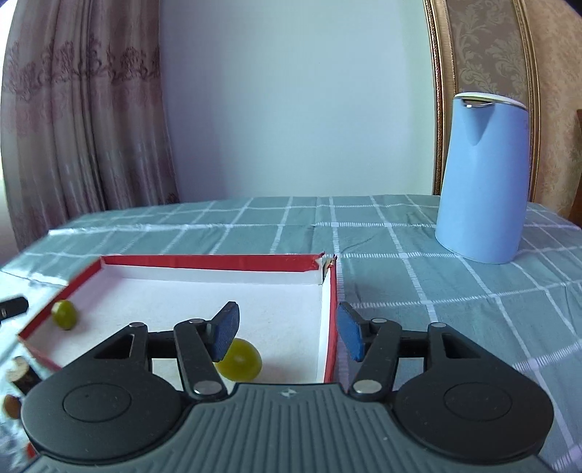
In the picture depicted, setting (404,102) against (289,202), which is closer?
(289,202)

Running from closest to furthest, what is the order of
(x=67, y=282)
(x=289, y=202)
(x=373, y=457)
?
(x=373, y=457), (x=67, y=282), (x=289, y=202)

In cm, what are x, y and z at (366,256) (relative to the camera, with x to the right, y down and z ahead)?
(10.5, 1.9, 35.6)

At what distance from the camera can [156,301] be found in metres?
0.29

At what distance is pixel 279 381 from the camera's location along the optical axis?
0.628 ft

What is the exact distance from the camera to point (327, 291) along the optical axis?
0.27m

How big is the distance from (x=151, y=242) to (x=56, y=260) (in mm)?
237

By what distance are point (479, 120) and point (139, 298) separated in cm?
48.3

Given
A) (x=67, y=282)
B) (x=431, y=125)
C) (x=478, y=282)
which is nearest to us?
(x=478, y=282)

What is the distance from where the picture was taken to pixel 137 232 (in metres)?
0.50

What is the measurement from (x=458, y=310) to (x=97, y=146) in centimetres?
127.2

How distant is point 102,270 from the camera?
0.33m

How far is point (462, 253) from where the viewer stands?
0.34 meters

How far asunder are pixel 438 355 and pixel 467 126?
1.131 ft

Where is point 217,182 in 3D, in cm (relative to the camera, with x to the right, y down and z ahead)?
(-34.6, -29.2, 127.0)

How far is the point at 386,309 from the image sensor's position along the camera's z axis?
0.26 m

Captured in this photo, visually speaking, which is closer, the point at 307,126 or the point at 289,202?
the point at 289,202

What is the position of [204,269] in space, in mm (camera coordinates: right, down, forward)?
(-101, 32, 315)

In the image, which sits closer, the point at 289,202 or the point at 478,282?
the point at 478,282

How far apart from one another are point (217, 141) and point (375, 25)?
0.86 metres

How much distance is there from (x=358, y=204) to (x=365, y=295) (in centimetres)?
31.3

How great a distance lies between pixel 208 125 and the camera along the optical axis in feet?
3.78

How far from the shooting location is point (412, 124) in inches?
33.44
